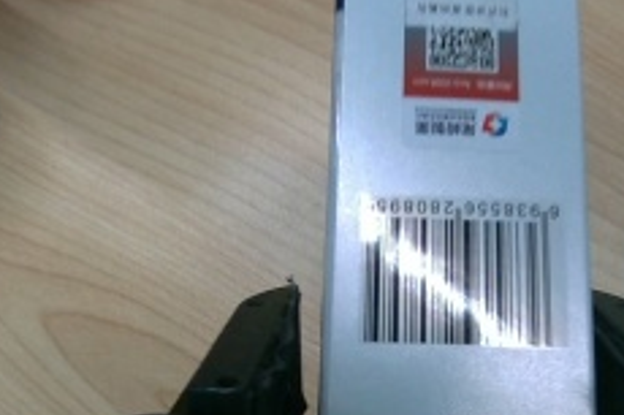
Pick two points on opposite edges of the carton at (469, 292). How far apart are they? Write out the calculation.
Actual size ≈ 3.6 cm
Edges: (324, 292), (595, 292)
Apparent size = 595 - 324 = 271 px
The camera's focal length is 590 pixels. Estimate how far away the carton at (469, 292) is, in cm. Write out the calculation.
Distance = focal length * actual size / apparent size = 590 * 3.6 / 271 = 7.8 cm
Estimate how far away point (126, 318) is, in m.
0.16
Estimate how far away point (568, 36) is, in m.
0.09
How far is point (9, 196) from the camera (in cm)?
16.8
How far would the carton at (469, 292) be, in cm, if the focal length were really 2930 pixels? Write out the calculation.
Distance = focal length * actual size / apparent size = 2930 * 3.6 / 271 = 38.9 cm
